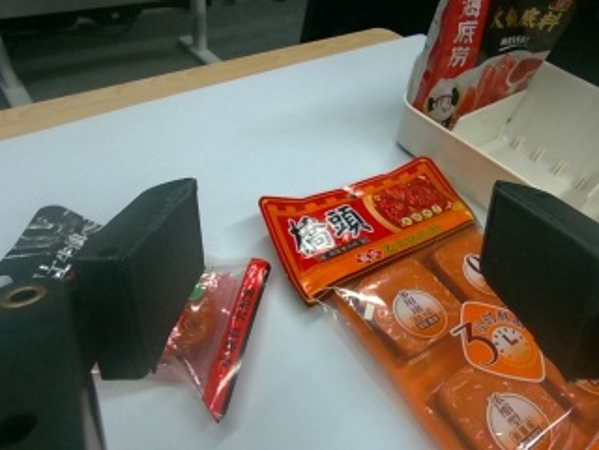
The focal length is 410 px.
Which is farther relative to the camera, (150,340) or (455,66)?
(455,66)

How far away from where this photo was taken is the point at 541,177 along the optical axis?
409 mm

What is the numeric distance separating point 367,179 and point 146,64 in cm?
170.9

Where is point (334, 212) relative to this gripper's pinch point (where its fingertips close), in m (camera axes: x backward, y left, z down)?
(-0.213, -0.018, -0.005)

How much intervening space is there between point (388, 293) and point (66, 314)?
22.2 centimetres

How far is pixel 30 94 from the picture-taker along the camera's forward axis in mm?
1502

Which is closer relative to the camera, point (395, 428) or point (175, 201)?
point (175, 201)

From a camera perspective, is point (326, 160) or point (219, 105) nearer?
point (326, 160)

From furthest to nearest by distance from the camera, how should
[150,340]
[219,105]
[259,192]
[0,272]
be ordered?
[219,105] → [259,192] → [0,272] → [150,340]

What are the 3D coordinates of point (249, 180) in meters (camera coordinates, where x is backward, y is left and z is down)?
(-0.349, 0.042, -0.037)

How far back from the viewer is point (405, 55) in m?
0.583

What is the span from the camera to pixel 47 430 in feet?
0.153

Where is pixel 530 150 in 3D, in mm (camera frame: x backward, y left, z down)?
(-424, -249, -80)

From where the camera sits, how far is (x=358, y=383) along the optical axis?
237 millimetres

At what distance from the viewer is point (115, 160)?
0.343m

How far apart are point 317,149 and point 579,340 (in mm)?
334

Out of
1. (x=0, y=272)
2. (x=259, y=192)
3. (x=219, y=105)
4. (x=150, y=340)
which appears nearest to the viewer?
(x=150, y=340)

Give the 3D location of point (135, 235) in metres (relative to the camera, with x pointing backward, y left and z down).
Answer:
(-0.077, 0.030, 0.002)

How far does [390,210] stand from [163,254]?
269mm

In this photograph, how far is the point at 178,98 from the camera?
421mm

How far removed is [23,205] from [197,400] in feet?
0.643

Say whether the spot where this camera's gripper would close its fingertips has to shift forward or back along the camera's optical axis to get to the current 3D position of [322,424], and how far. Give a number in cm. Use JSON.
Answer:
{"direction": "forward", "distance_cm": 11.1}

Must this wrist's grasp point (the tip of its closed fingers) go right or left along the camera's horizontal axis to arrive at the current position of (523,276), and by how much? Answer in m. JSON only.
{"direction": "right", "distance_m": 0.042}

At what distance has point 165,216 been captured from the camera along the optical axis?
3.39 inches

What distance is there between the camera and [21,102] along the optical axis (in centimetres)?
142.8

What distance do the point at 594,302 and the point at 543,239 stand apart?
0.017 m

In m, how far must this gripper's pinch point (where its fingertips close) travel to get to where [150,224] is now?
0.047
